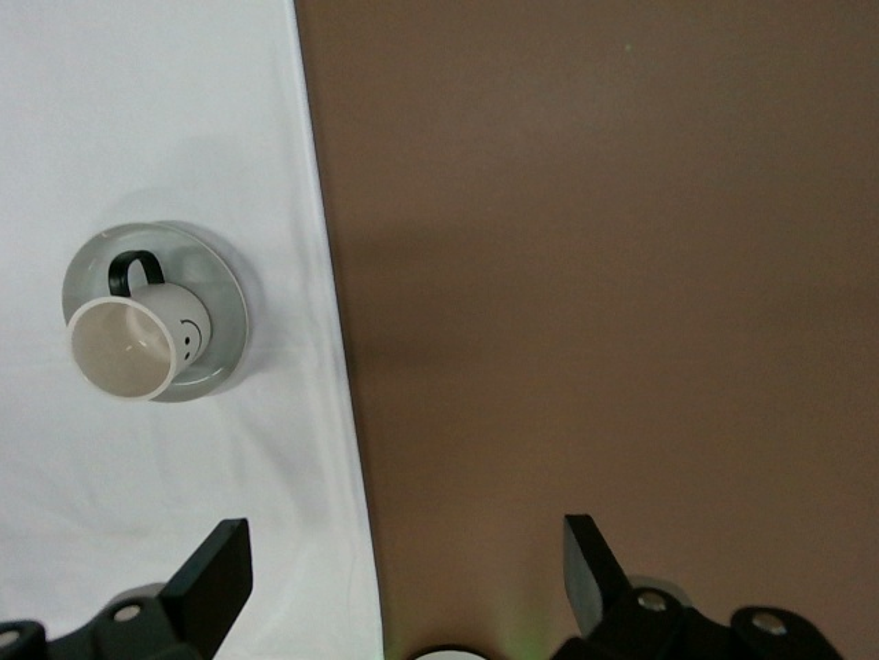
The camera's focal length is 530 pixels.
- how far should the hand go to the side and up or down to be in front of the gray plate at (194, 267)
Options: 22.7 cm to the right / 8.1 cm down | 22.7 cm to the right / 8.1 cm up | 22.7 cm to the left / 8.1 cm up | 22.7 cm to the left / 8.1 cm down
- 22.7 cm to the left / 8.1 cm up
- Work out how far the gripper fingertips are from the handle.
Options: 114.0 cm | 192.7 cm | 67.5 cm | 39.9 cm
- 39.9 cm
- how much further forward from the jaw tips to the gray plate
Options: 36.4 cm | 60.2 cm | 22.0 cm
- 36.4 cm
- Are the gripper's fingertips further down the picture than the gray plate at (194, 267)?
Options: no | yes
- yes
